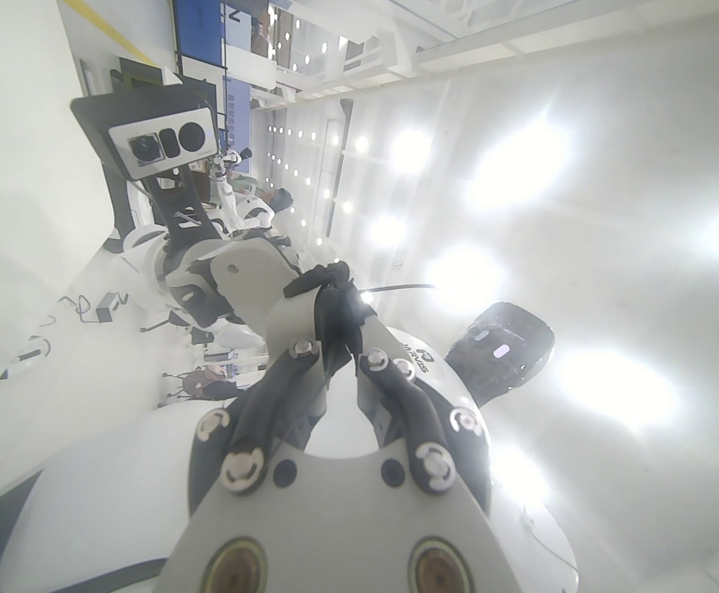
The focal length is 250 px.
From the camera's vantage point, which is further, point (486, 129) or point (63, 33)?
point (486, 129)

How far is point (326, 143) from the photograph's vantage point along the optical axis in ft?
20.438

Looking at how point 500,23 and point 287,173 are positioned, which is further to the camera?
point 287,173

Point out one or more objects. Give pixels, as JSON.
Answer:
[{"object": "zip tie", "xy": [401, 287]}]

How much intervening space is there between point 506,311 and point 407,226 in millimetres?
4446

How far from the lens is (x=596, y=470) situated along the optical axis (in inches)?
105.24

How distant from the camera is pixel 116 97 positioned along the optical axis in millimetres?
140

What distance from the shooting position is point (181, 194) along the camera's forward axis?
8.38 inches

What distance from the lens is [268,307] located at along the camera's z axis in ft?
0.469

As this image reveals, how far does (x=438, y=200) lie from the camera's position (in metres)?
4.230

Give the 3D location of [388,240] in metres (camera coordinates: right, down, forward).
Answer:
(0.872, -1.113, 5.097)

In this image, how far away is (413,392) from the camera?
0.254 feet

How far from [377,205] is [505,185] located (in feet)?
7.892

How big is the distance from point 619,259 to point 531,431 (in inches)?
87.61

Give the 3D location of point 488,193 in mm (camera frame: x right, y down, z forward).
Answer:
(2056, -1457, 3607)

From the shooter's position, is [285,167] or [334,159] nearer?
[334,159]

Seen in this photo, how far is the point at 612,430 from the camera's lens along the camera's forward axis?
2.568m

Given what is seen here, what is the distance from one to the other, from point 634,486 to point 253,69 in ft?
27.879
